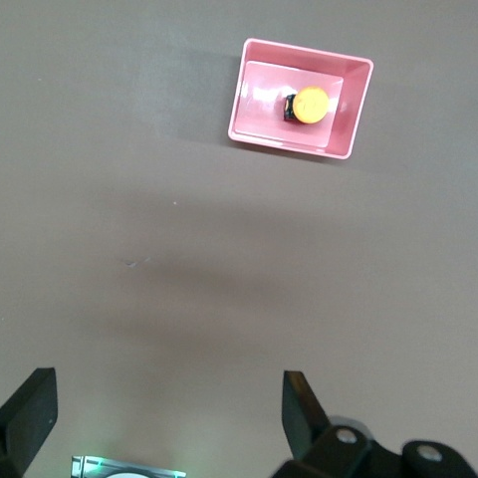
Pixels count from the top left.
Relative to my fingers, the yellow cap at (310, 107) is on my right.
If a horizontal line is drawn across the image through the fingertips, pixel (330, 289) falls above it.
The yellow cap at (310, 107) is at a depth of 16.5 in.
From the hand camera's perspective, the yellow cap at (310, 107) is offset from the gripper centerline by 6.9 in up.
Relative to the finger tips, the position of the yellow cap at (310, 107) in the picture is higher.
